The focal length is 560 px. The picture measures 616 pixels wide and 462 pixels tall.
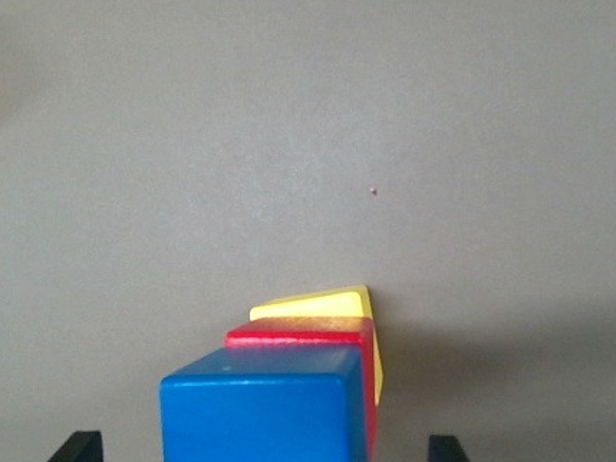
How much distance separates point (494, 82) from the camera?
277 millimetres

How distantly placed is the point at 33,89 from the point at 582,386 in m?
0.334

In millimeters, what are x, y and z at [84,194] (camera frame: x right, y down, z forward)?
(-126, -20, 312)

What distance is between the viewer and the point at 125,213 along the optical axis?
1.009 ft

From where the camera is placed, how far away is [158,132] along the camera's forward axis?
12.02 inches

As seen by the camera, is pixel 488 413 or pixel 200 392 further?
pixel 488 413

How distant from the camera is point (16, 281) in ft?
1.043

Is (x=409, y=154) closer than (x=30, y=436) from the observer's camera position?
Yes

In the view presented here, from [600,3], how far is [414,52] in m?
0.091

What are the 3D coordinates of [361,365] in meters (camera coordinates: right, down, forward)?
(0.016, 0.041, 0.169)

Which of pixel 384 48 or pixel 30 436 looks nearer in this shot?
pixel 384 48

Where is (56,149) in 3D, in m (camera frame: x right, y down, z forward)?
(-0.143, -0.046, 0.316)

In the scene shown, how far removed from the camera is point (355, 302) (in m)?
0.262

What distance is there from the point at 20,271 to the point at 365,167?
0.673ft

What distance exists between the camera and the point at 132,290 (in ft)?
1.003

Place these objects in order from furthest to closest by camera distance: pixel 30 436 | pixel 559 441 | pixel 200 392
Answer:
pixel 30 436 → pixel 559 441 → pixel 200 392

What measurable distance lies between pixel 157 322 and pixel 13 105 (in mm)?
152

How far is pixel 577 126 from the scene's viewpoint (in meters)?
0.270

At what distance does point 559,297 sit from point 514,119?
9.0cm

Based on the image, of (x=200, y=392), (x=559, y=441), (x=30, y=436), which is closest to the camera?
(x=200, y=392)

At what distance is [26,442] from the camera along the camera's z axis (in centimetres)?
31.5

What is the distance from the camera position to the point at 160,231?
304 millimetres

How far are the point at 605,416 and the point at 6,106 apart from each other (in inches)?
14.23
